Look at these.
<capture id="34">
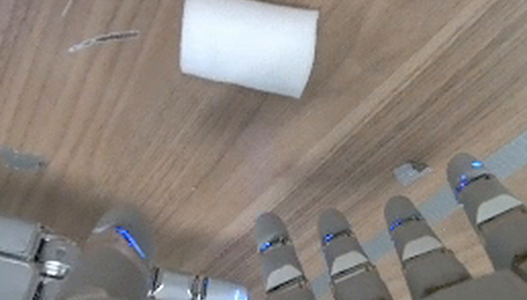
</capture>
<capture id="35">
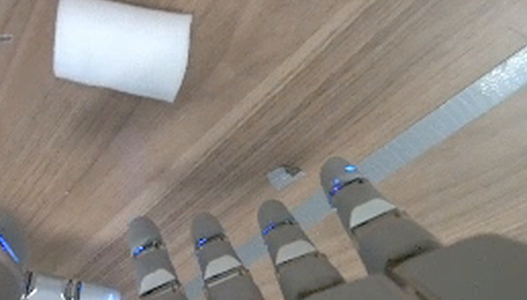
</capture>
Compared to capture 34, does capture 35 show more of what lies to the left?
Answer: No
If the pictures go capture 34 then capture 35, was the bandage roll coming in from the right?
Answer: Yes
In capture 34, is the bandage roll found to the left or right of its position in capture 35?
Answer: Right
